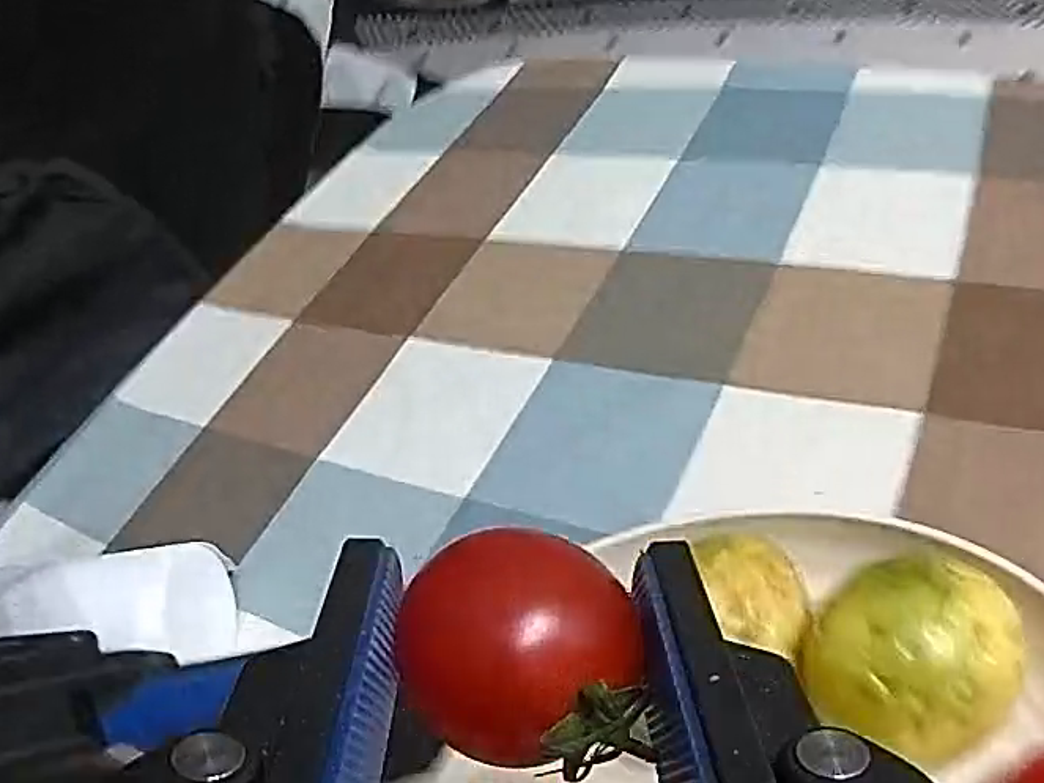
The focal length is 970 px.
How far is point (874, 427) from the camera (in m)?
0.265
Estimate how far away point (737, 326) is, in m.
0.314
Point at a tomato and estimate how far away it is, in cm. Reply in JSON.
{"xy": [520, 641], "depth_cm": 10.2}
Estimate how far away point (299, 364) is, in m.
0.373
